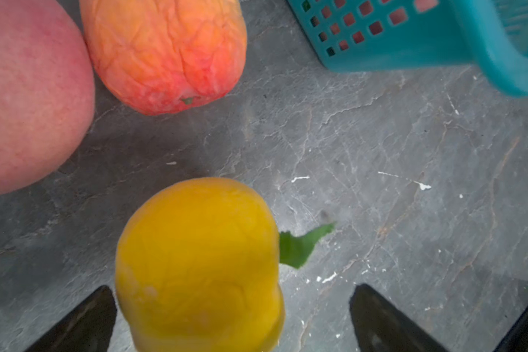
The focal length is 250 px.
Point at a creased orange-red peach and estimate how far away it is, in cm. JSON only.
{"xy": [161, 13], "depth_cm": 8.6}
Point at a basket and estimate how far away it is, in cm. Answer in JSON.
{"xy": [414, 11], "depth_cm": 10.4}
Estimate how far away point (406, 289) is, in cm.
21.4
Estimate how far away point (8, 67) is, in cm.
7.0
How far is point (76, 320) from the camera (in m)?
0.074
